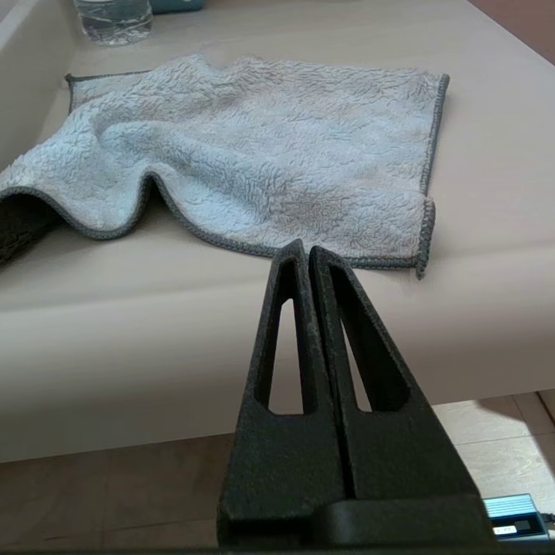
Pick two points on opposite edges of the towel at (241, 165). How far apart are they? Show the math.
Physical size ≈ 21.4 cm
Edge pixels: (14, 161), (430, 169)
Size in the image = √((430 − 14)² + (169 − 161)²) = 416 px
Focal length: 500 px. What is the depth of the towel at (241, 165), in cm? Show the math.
Distance from the camera = focal length × physical size ÷ size in the image = 500 × 21.4 ÷ 416 = 25.7 cm
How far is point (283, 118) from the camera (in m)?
0.319
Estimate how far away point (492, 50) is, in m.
0.387
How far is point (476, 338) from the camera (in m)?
0.213
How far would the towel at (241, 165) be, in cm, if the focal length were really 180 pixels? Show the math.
Distance from the camera = focal length × physical size ÷ size in the image = 180 × 21.4 ÷ 416 = 9.3 cm
